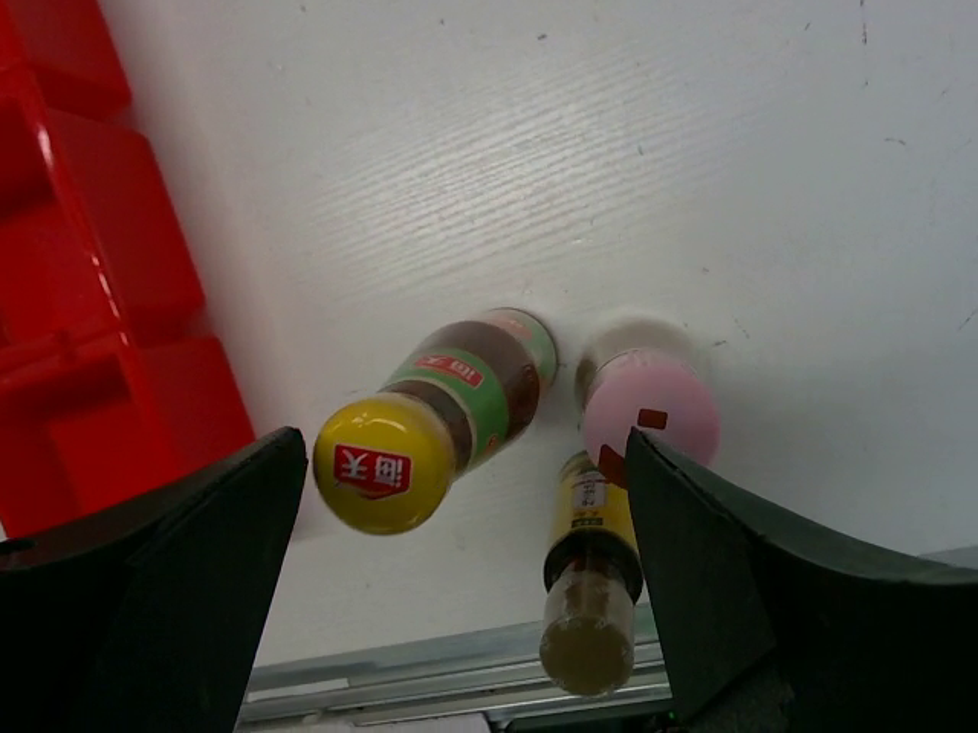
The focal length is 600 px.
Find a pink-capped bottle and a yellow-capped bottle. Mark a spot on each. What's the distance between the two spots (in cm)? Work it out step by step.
Pink-capped bottle: at (636, 381), depth ~ 20.5 cm
Yellow-capped bottle: at (388, 457), depth ~ 13.6 cm
Difference across the image ~ 7.5 cm
Depth difference = 20.5 - 13.6 = 6.9 cm
Straight-line distance = sqrt(difference across the image**2 + depth difference**2) = sqrt(7.5**2 + 6.9**2) = 10.2 cm
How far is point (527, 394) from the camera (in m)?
0.218
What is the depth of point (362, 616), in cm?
36.6
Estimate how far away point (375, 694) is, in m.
0.377
